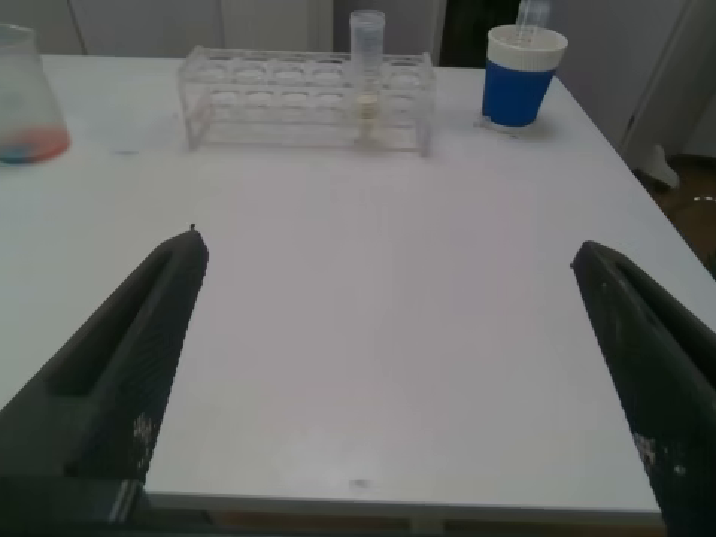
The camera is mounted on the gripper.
whether point column 697, row 42 is farther from the viewer than the tube at column 366, row 67
Yes or no?
yes

Tell me the distance from the viewpoint to point column 512, row 515. In inches, please.
9.2

Let me know the depth of point column 318, row 275. In inches, please.
13.7

Find the depth of point column 381, row 463. In inches, please.
9.7

Depth to point column 319, row 491, please. In inches, please.
9.2

What distance is point column 334, row 428 from the camera at, in inches?
10.3

Kindly provide the distance between point column 319, row 491 and the tube at column 366, row 67. In inches, please.
14.3

